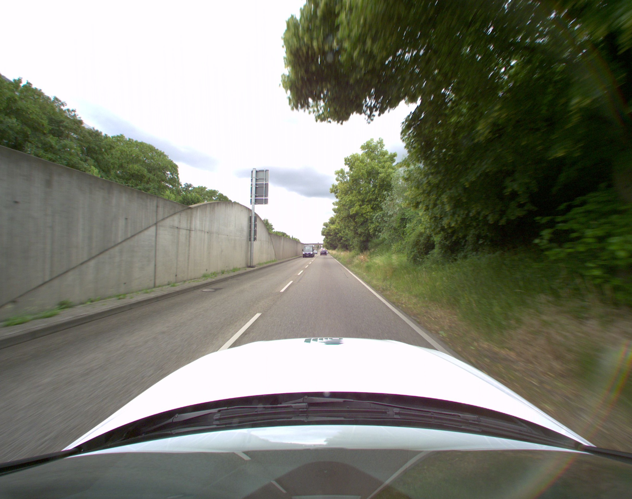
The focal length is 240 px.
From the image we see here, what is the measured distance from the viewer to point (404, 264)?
33.7 ft

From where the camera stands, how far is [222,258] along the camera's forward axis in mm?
14207

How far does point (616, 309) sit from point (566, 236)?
3.81ft

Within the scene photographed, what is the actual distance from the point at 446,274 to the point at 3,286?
33.6 feet

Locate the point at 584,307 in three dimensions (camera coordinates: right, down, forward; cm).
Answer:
(379, 84, 340)

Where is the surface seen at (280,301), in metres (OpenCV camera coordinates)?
(-1.20, 1.58, 7.09)

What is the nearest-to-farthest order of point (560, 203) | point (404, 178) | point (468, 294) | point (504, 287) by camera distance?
point (560, 203) → point (504, 287) → point (468, 294) → point (404, 178)

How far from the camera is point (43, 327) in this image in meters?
4.28

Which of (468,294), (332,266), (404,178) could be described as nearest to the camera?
(468,294)

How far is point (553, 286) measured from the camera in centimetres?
410

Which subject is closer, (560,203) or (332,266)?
(560,203)

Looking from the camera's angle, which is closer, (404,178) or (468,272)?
(404,178)

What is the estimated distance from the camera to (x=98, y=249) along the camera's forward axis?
20.9 ft

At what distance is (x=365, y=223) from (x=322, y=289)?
13672 millimetres

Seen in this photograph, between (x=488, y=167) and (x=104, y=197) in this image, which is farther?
(x=104, y=197)

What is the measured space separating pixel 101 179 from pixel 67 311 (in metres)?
3.48

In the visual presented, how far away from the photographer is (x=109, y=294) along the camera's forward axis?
22.2 ft

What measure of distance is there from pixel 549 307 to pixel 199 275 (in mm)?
12427

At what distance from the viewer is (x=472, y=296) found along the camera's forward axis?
5.18m

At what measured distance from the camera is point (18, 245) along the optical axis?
15.4 ft

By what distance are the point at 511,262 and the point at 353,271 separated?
35.2 feet

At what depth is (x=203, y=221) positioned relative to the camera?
1194cm

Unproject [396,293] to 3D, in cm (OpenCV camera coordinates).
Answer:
(254, 151, 792)
